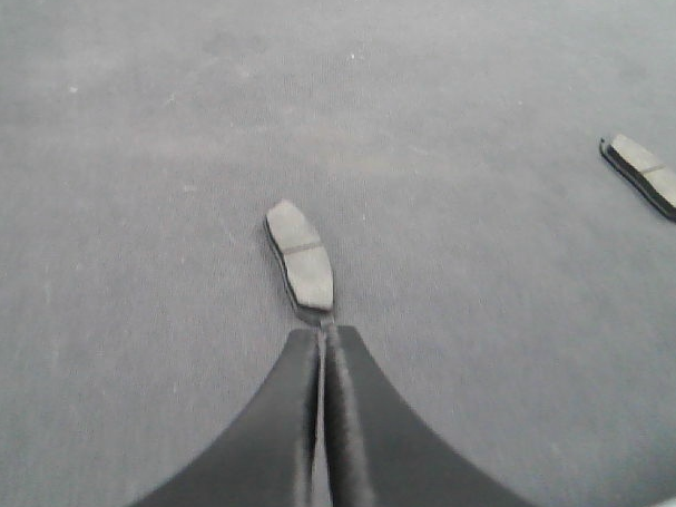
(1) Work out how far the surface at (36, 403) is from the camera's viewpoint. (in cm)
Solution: From the look of it, the surface at (36, 403) is 32.4 cm from the camera.
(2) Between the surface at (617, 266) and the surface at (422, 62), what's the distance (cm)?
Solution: The direct distance between the surface at (617, 266) and the surface at (422, 62) works out to 28.9 cm.
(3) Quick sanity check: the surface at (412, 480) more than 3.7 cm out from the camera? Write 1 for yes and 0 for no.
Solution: 1
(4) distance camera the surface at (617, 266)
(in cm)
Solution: From the viewpoint of this photo, the surface at (617, 266) is 44.7 cm away.
